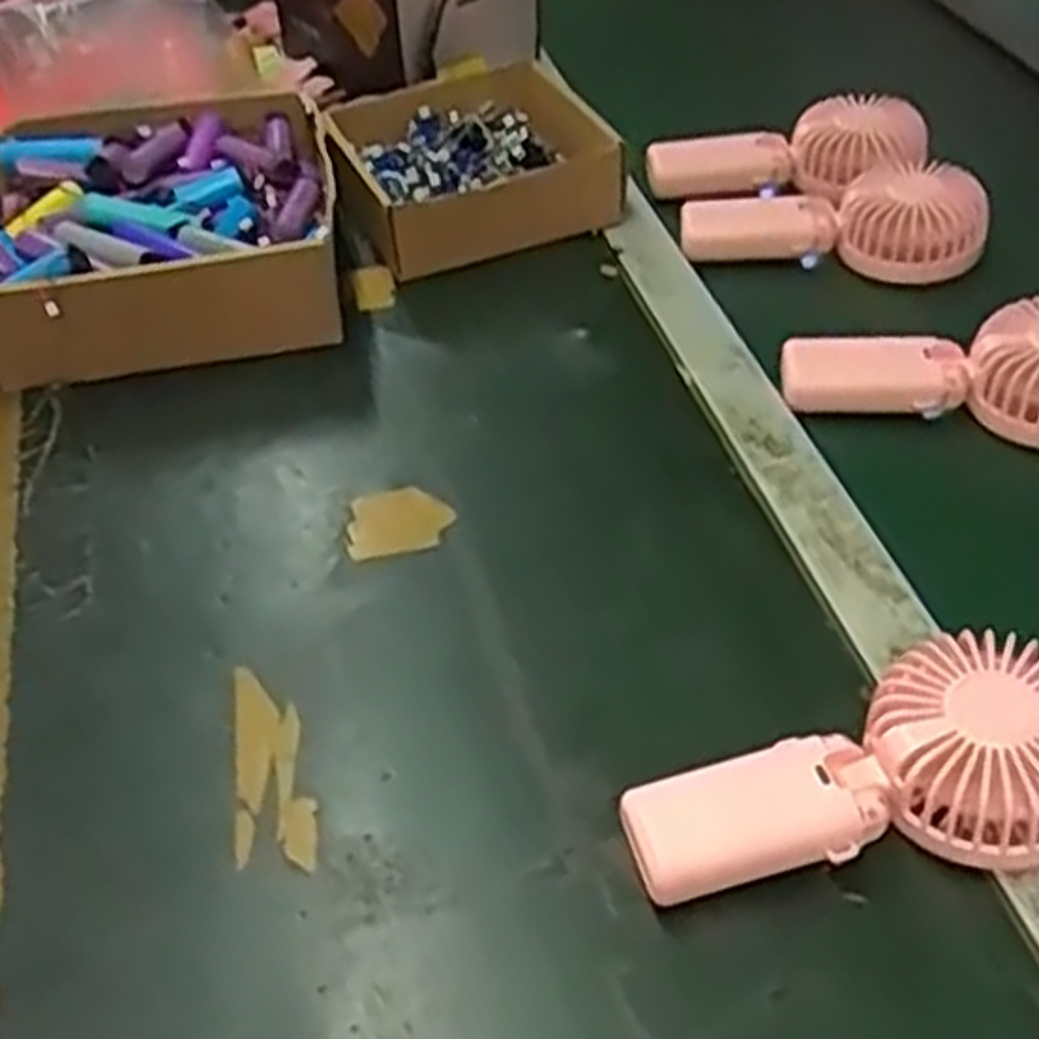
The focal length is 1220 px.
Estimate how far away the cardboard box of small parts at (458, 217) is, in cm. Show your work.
Edge pixels: (342, 212), (622, 141)
Real size ≈ 19.4 cm
Size in the image = √((622 - 342)² + (212 - 141)²) = 289 px
Depth = focal length · real size / size in the image = 1220 · 19.4 / 289 = 81.9 cm
